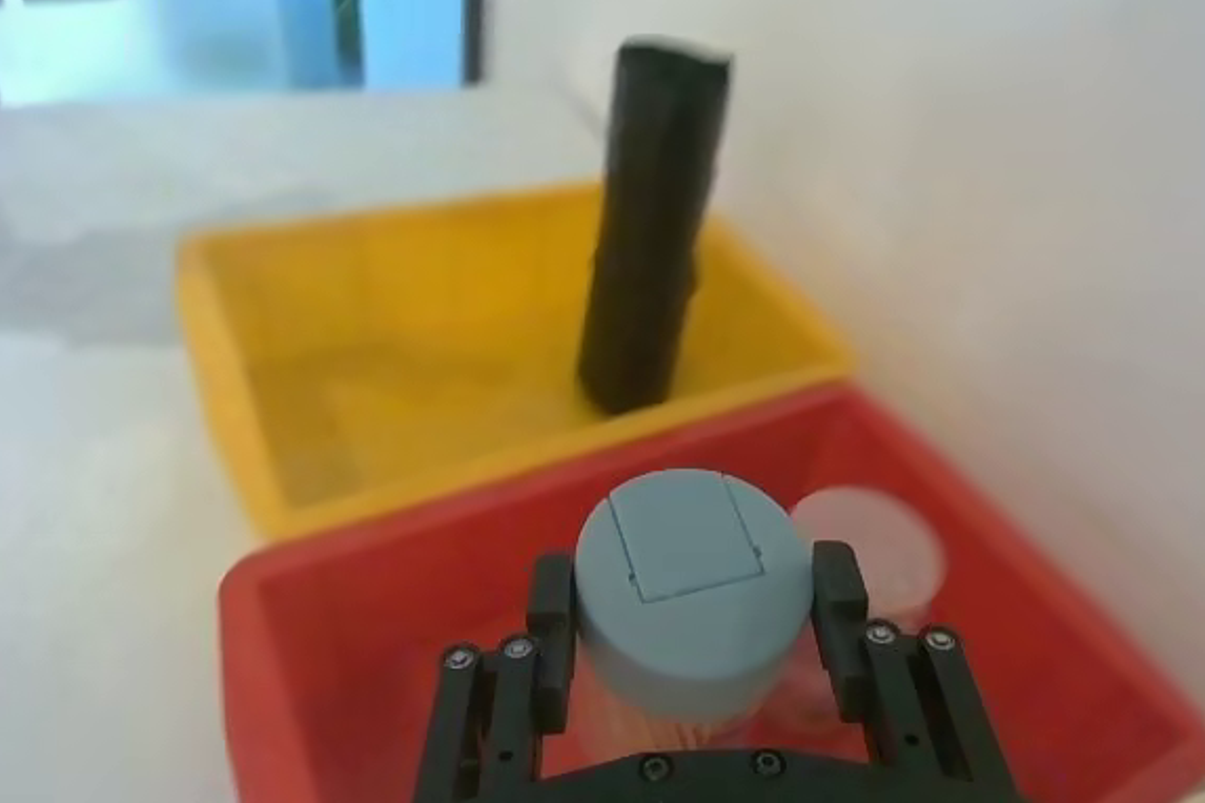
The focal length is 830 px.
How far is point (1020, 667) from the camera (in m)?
0.281
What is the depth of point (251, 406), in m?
0.283
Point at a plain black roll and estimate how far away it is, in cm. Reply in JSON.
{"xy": [669, 104], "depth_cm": 29.2}
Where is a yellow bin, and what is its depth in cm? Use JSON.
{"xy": [383, 352], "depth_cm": 41.2}
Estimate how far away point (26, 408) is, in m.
0.352
